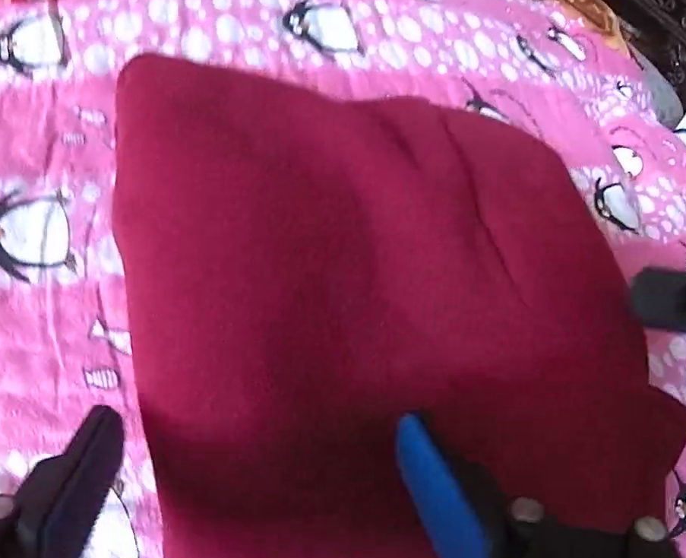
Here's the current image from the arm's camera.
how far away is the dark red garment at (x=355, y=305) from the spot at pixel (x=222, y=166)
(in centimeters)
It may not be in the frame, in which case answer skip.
6.1 cm

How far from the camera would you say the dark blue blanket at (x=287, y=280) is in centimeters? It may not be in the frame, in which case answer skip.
skip

